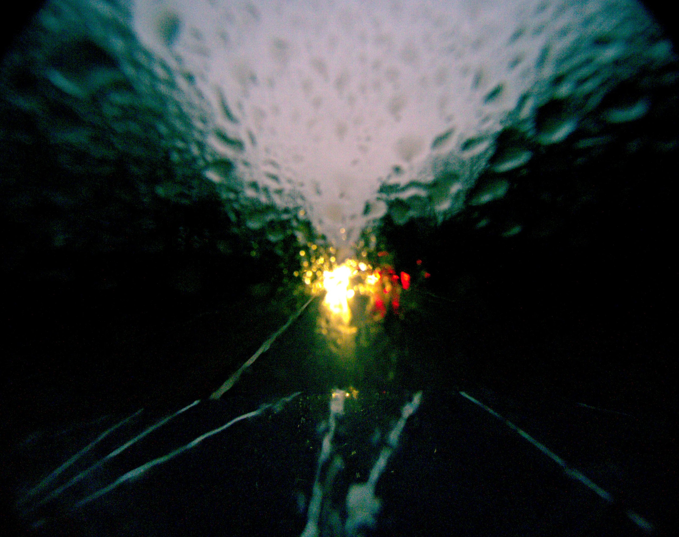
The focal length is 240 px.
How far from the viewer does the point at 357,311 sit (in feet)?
30.6

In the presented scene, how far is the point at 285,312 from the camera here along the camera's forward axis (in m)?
9.96

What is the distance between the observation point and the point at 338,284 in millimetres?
32851

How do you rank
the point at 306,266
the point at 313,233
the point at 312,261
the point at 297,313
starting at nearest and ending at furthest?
the point at 297,313, the point at 313,233, the point at 306,266, the point at 312,261

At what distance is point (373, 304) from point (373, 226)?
60122 mm

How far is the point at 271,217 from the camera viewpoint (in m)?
47.4

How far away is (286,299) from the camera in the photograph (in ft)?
49.4

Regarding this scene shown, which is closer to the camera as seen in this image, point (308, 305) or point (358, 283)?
point (308, 305)

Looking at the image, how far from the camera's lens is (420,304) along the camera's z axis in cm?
1012

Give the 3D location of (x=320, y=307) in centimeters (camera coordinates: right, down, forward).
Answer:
(-90, 159, 1055)

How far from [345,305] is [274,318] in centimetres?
319

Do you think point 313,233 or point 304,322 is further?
point 313,233

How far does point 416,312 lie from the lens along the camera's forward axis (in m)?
8.93

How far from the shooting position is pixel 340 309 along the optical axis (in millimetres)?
9959

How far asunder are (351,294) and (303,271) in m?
42.4

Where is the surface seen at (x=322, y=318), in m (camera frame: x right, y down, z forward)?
(-0.63, 1.61, 8.04)

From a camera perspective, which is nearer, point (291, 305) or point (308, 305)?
point (308, 305)

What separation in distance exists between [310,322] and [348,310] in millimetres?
2319

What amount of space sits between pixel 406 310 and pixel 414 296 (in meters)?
4.73

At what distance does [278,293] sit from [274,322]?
11.0m

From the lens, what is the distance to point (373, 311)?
30.0 ft

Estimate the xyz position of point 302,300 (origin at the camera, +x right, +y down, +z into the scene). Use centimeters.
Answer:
(-221, 167, 1377)

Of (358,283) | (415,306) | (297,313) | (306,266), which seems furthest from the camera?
(306,266)
